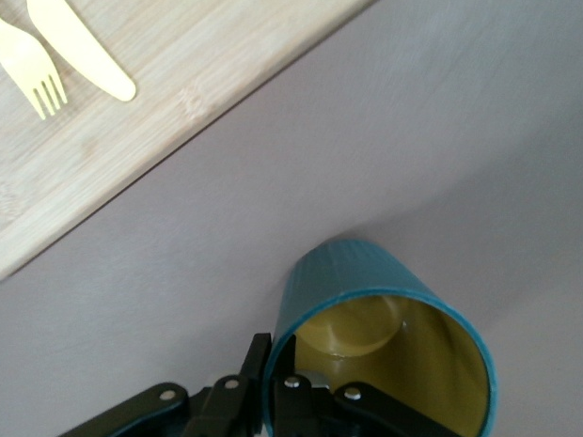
> In this picture, how far from the camera is point column 337, row 369? Report lengths in millimetres.
207
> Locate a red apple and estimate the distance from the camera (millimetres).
no red apple visible
> is the cup at column 356, row 277 closer than 100 mm to the camera
no
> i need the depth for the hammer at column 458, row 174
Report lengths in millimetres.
not in the image
